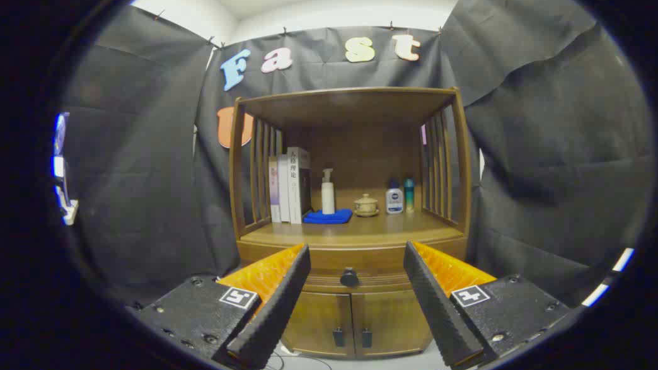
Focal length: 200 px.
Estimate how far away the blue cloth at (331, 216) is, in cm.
63.6
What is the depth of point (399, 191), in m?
0.707
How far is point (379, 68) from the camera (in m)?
1.265
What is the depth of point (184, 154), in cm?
85.8
